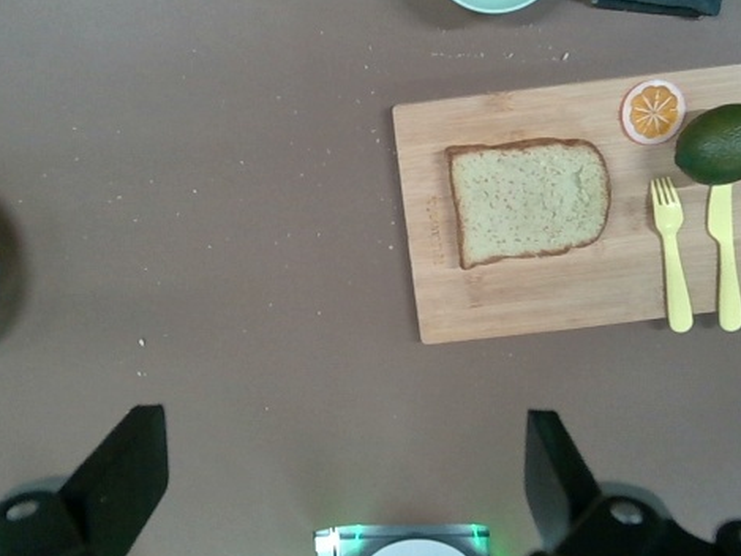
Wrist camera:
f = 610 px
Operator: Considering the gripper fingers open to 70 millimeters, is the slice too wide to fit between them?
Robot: yep
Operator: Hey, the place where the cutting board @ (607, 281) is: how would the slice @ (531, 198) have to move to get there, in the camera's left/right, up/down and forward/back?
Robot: right: 82 millimeters, down: 81 millimeters and forward: 37 millimeters
